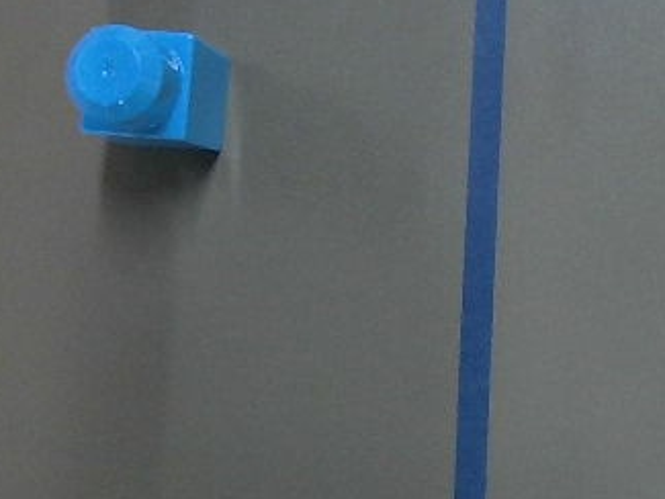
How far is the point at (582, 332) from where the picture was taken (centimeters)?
~29.4 cm.
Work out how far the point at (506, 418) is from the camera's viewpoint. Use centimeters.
~29.8 cm.
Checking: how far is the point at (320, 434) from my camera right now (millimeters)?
~308 mm.
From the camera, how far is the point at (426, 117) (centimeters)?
~30.1 cm.
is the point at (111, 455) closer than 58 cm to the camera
Yep.
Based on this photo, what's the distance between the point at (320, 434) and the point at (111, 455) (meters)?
~0.067 m.
